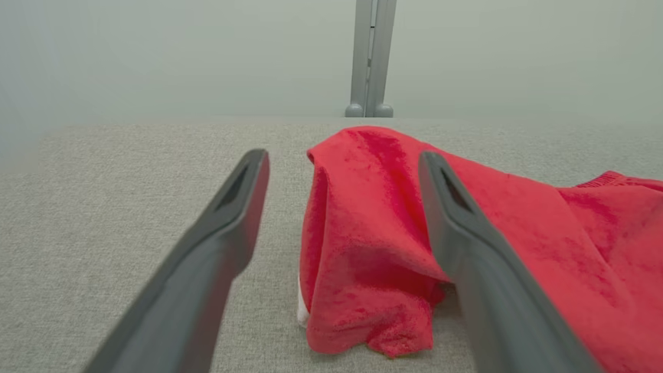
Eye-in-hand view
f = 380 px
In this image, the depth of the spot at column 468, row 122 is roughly 48.9 centimetres.
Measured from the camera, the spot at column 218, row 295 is 7.6 centimetres away.
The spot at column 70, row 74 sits 72.9 centimetres from the camera.
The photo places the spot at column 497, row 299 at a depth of 6.7 centimetres.
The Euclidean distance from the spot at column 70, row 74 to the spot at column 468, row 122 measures 76.8 centimetres.
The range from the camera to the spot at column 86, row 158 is 39.2 centimetres.
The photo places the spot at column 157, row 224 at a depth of 31.2 centimetres.
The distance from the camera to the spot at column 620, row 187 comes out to 26.2 centimetres.
